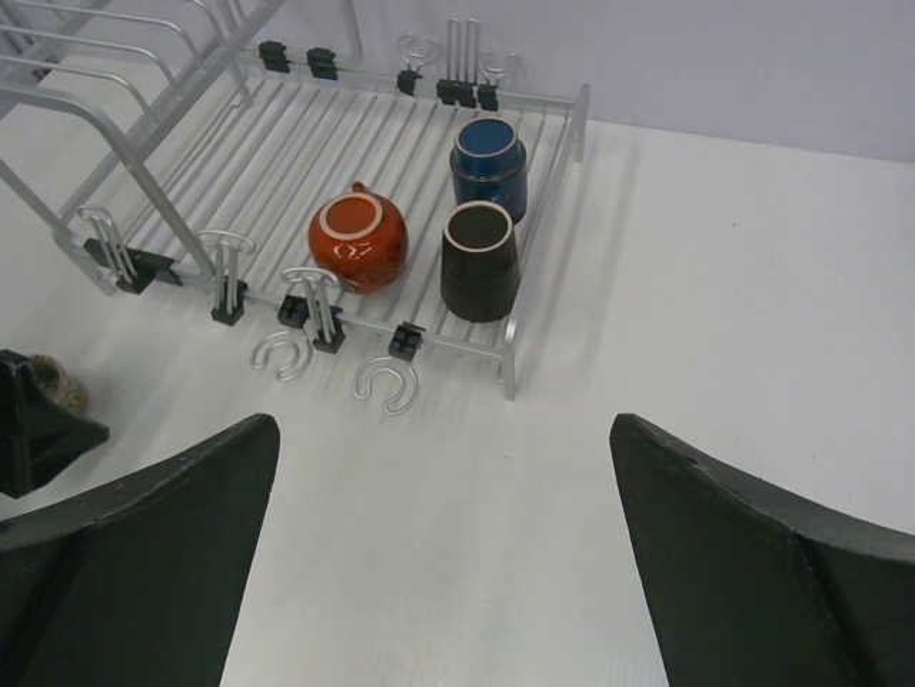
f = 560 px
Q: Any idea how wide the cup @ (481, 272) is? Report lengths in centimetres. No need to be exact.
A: roughly 6 cm
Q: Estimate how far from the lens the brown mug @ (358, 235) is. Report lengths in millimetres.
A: Roughly 436 mm from the viewpoint.
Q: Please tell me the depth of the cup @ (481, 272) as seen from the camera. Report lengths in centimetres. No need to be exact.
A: Depth: 41 cm.
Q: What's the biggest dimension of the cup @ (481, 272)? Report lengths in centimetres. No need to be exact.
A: Roughly 10 cm at its longest.
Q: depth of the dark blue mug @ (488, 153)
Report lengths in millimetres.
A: Close to 440 mm.
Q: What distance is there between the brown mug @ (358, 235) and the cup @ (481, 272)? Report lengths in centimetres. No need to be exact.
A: Roughly 10 cm in a straight line.
